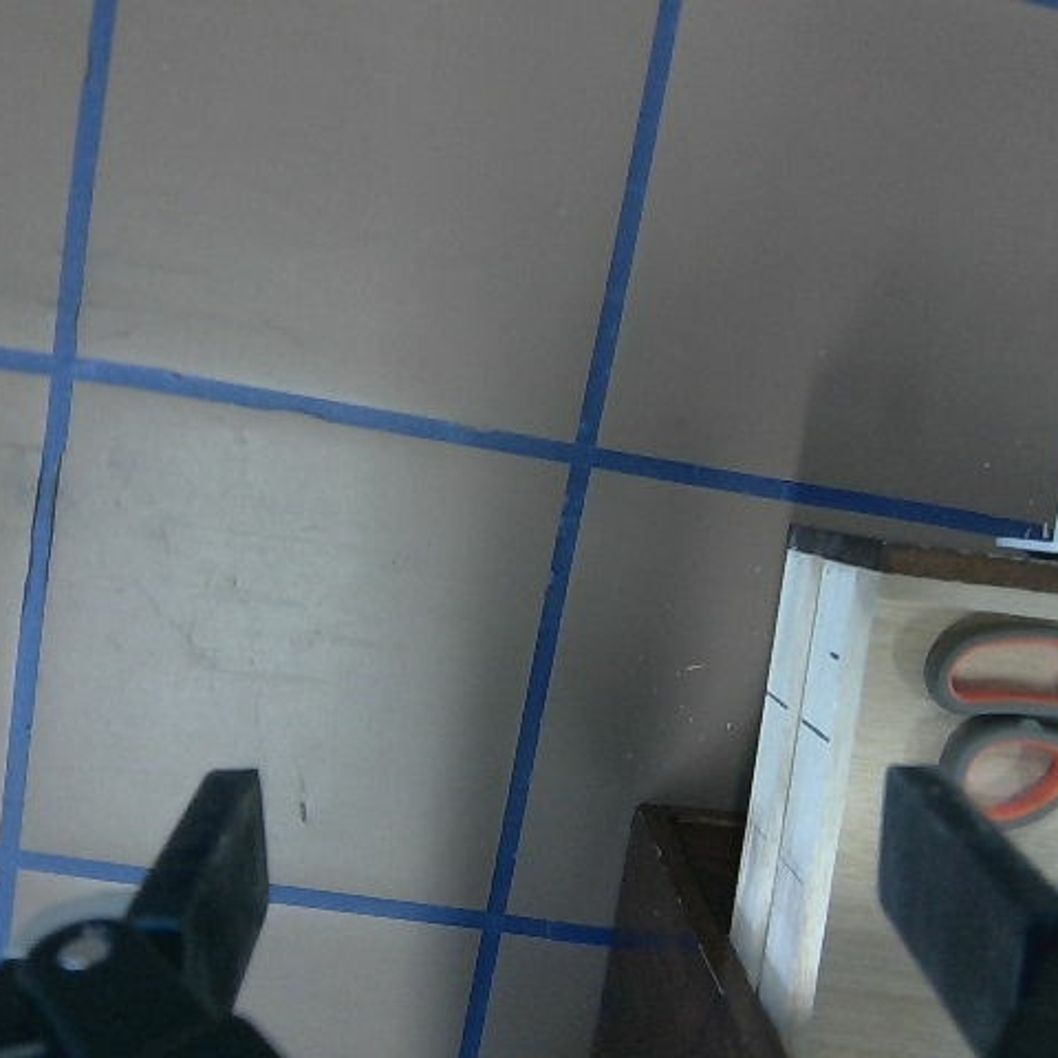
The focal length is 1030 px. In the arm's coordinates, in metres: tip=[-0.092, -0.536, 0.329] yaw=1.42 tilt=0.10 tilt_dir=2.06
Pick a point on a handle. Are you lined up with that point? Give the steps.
Handle: pixel (1017, 770)
Going straight down, the gripper lands at: (484, 507)
Error right in the image ≈ 0.193 m
Error up in the image ≈ -0.088 m
Image right, in the arm's axes = (cos(yaw), sin(yaw)) = (cos(1.42), sin(1.42)) = (0.150, 0.989)
Image up, in the arm's axes = (-sin(yaw), cos(yaw)) = (-0.989, 0.150)
Move = error right × image right + error up × image up = 0.193 × (0.150, 0.989) + (-0.088) × (-0.989, 0.150) = (0.116, 0.178) m
New position = tip + move = (-0.092, -0.536) + (0.116, 0.178) = (0.024, -0.358) m
Length of the move = √(0.116² + 0.178²) = 0.212 m
Lined up (within 0.02 m)? 0.212 ≥ 0.02, so no
